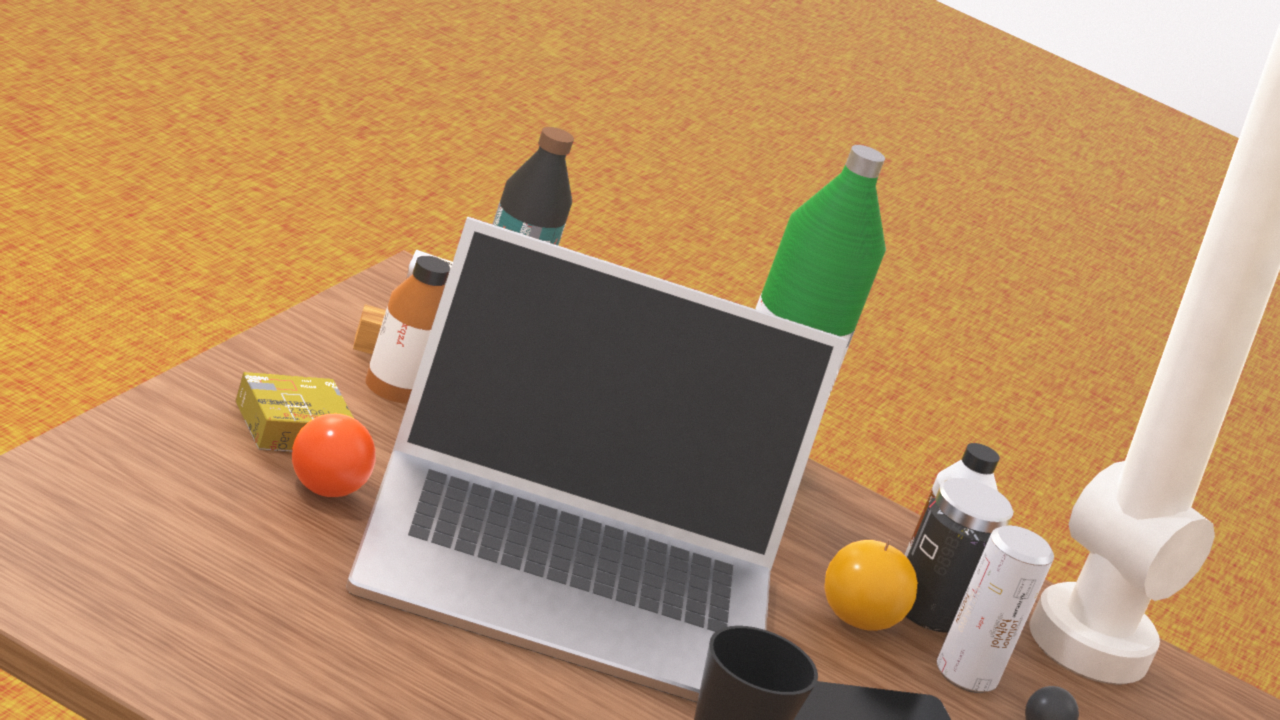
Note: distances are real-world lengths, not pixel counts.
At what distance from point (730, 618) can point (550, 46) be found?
3.69m

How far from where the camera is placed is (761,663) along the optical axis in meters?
2.05

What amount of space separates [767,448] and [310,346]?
1.387ft

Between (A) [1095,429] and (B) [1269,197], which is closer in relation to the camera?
(B) [1269,197]

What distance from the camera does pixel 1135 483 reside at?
7.399 ft

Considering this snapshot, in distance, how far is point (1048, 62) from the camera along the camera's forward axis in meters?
6.76

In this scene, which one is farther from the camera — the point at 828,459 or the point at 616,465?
the point at 828,459

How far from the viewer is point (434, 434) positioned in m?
2.26

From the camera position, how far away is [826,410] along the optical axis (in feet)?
15.24

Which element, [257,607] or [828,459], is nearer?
[257,607]

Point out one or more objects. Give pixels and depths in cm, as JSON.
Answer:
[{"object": "box", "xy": [285, 406], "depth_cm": 223.3}, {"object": "bottle", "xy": [407, 330], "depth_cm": 233.0}]

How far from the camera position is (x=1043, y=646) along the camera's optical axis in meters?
2.32

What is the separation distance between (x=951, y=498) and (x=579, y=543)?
0.31 meters

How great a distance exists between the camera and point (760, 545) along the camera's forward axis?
228.0 cm

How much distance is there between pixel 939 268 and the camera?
17.582 feet

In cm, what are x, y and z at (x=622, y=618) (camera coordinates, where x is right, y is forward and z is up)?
(-1.4, 214.1, -20.1)

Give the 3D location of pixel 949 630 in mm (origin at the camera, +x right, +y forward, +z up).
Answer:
(259, 2297, -226)

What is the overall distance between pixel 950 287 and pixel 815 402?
10.040 ft
